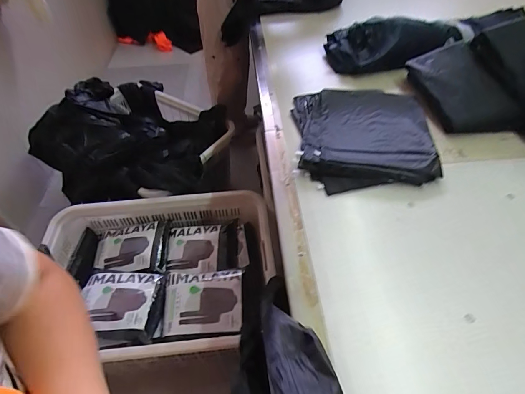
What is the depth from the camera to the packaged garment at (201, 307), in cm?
105.2
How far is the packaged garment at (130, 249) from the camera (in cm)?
123.5
